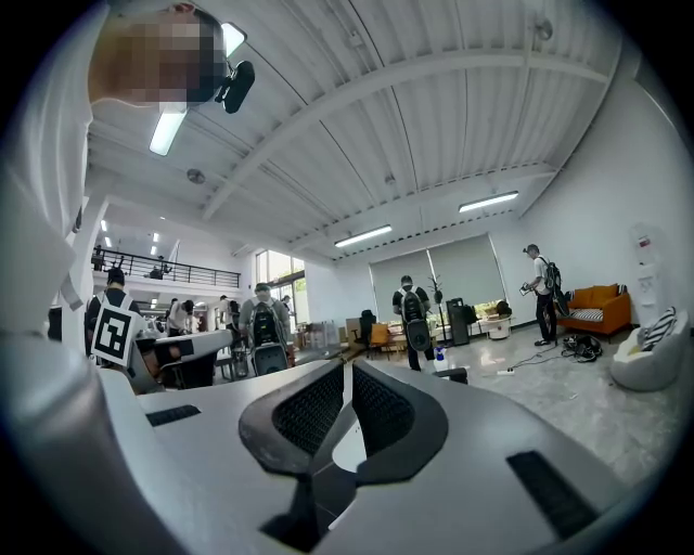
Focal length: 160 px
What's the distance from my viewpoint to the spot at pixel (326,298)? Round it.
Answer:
505 cm
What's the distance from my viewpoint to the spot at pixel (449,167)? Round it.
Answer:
190 cm
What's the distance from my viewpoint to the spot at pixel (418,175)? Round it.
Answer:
207 cm
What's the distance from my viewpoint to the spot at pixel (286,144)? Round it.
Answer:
140 cm
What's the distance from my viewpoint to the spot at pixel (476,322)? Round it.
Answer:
329 cm
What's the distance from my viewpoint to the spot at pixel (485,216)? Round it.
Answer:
338 cm
